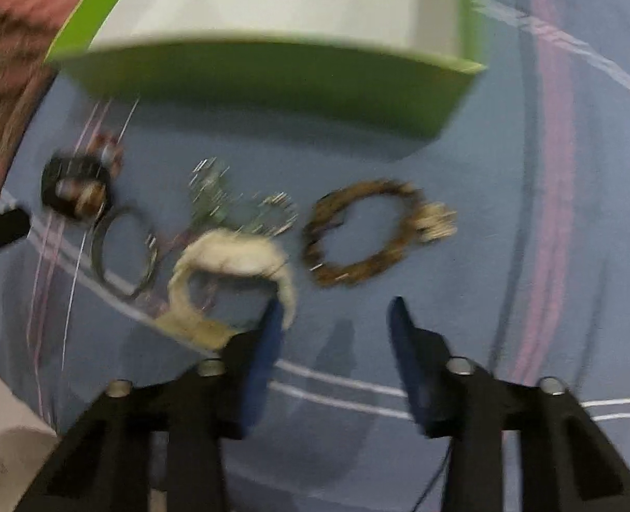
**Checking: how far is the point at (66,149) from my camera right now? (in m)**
It's 0.204 m away.

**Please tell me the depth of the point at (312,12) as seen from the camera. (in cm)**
19.3 cm from the camera.

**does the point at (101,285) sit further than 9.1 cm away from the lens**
Yes

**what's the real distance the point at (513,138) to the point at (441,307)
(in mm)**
Looks like 124 mm.

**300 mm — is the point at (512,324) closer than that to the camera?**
Yes

